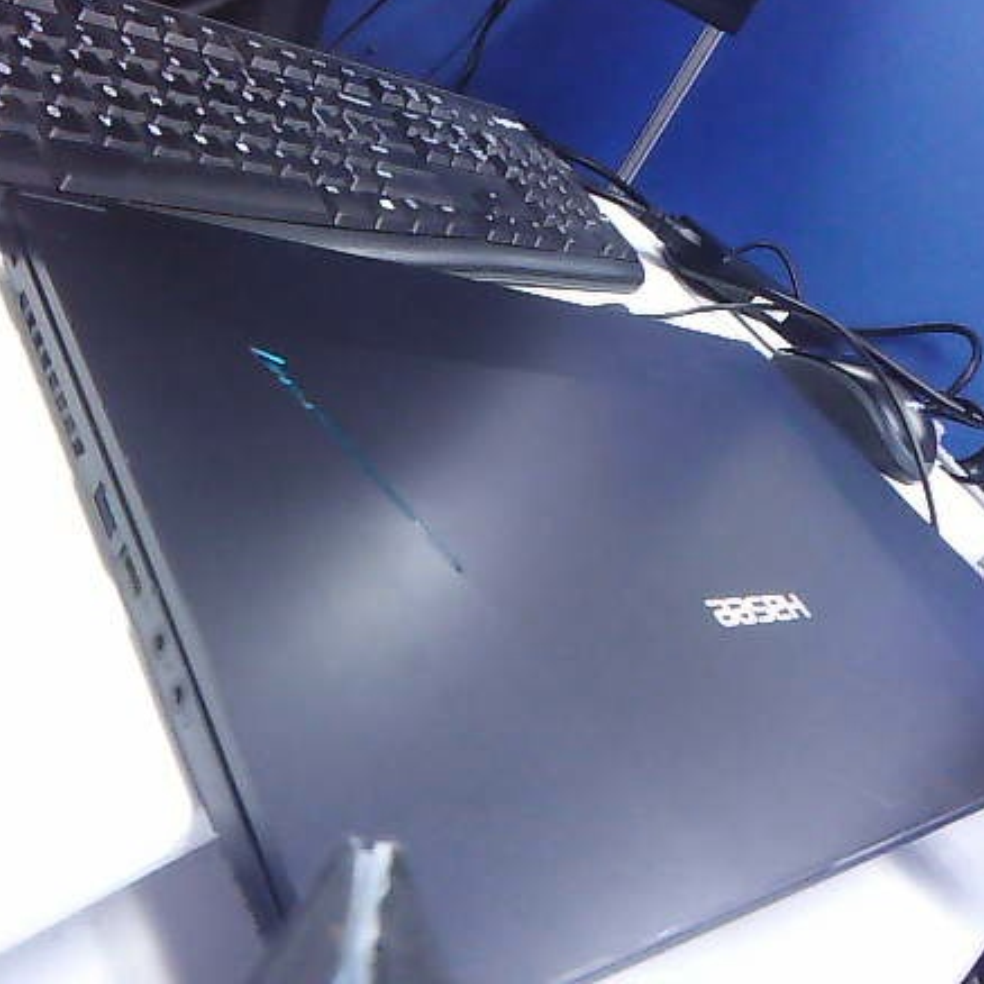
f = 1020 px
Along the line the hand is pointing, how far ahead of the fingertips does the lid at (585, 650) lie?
About 0.139 m, forward only.
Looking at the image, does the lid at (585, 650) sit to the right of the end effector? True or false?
True.
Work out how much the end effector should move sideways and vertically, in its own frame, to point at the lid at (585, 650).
It's 0.038 m right and 0.092 m down.
